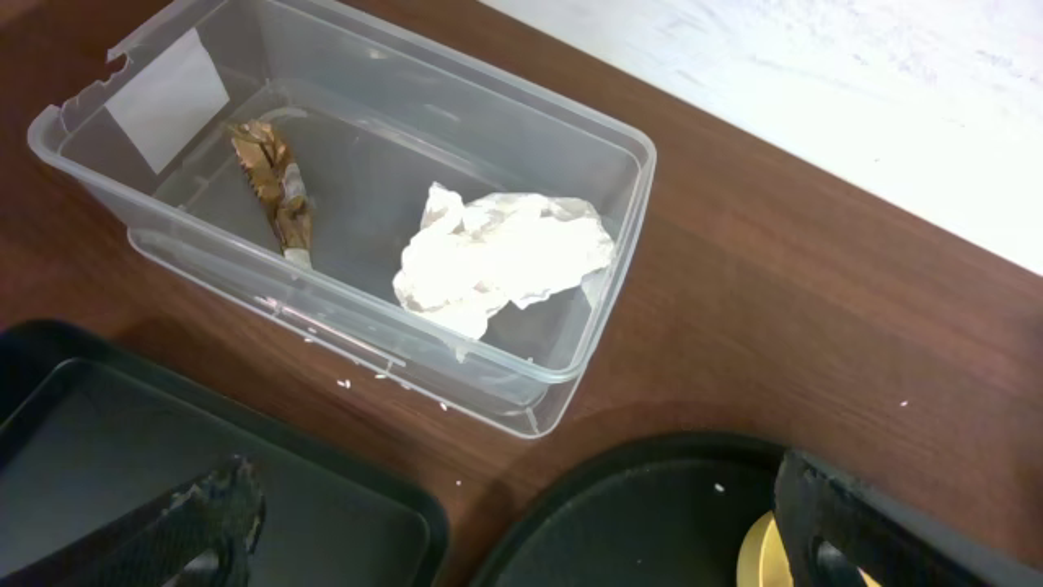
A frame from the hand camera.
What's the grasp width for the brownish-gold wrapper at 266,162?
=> Around 0.034m, I'd say.
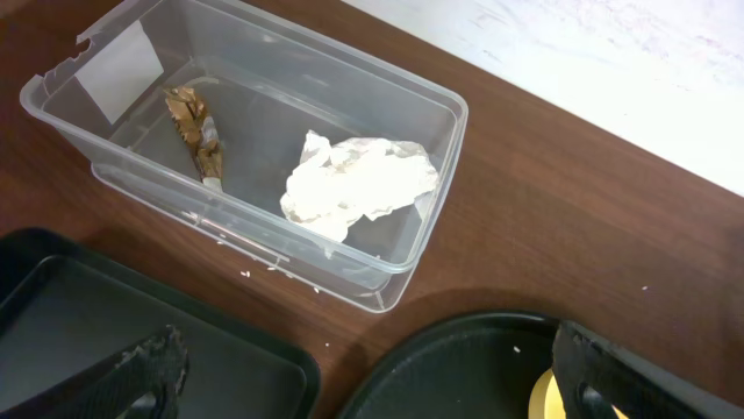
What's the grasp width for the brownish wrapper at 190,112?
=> Around 0.034m, I'd say.
